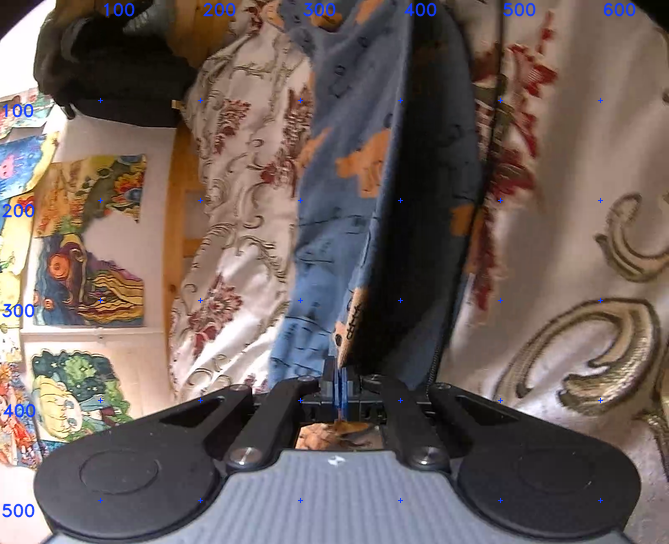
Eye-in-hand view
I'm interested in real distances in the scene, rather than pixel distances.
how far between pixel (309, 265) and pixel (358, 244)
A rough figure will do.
5cm

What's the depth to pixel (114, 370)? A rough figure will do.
62cm

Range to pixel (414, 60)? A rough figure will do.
15cm

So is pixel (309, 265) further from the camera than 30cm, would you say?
no

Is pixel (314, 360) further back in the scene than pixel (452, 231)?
yes

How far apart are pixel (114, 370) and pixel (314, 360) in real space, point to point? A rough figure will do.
71cm

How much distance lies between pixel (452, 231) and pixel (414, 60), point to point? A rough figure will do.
11cm

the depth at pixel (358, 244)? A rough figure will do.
21cm

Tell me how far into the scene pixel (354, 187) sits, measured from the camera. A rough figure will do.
22cm

